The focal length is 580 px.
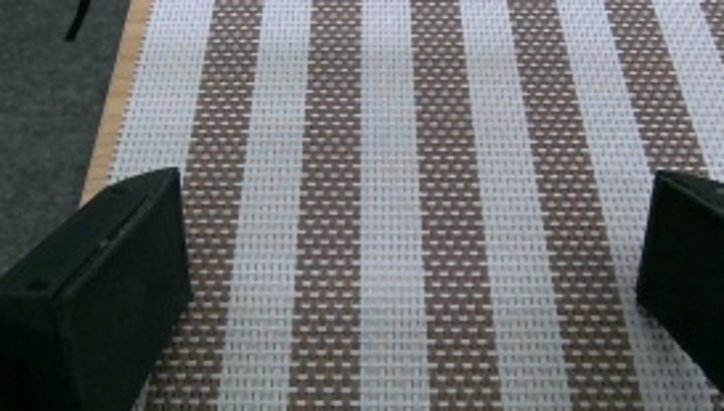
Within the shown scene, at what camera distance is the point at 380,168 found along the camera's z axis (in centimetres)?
11.1

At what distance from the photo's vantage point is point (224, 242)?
105mm

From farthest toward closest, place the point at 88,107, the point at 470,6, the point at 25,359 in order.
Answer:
the point at 88,107 → the point at 470,6 → the point at 25,359

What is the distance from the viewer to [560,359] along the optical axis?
0.10m

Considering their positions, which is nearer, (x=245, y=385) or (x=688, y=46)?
(x=245, y=385)

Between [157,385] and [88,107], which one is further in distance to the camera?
[88,107]

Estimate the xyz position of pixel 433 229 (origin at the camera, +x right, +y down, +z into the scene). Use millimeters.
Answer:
(13, 4, 106)

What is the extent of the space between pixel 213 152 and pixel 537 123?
0.07 meters

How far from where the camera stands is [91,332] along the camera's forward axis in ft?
0.21

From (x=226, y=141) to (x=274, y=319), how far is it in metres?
0.04

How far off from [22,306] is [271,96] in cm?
6.9

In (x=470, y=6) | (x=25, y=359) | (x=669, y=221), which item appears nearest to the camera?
(x=25, y=359)

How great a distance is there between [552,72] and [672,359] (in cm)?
6.0

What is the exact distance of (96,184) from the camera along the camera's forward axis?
0.363 feet

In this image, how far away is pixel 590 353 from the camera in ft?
0.32

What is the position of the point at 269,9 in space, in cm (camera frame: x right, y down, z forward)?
(-2.1, -4.5, 12.9)

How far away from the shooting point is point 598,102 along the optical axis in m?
0.12

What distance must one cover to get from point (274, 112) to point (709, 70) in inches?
3.68

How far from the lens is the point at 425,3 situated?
0.427 ft

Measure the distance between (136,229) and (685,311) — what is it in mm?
75

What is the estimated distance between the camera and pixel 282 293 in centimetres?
10.1

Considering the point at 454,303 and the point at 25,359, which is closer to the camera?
the point at 25,359

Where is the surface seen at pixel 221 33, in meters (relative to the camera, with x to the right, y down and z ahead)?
(-0.031, -0.039, 0.126)
